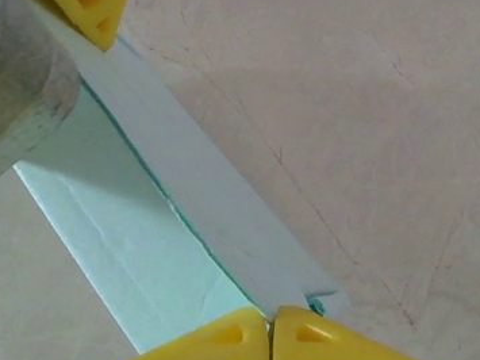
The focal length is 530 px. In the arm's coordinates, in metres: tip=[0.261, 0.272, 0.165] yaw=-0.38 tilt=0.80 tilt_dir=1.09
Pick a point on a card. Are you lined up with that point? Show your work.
Card: at (161, 259)
Spot straight below the gripper: (237, 330)
Gap right in the image ≈ -0.023 m
Gap up in the image ≈ 0.018 m
Image right, in the arm's axes = (cos(yaw), sin(yaw)) = (cos(-0.38), sin(-0.38)) = (0.929, -0.371)
Image up, in the arm's axes = (-sin(yaw), cos(yaw)) = (0.371, 0.929)
Move = gap right × image right + gap up × image up = -0.023 × (0.929, -0.371) + 0.018 × (0.371, 0.929) = (-0.015, 0.025) m
Goal = tip + move = (0.261, 0.272) + (-0.015, 0.025) = (0.246, 0.297) m
Length of the move = √((-0.015)² + 0.025²) = 0.029 m
Lined up (within 0.02 m)? 0.029 ≥ 0.02, so no
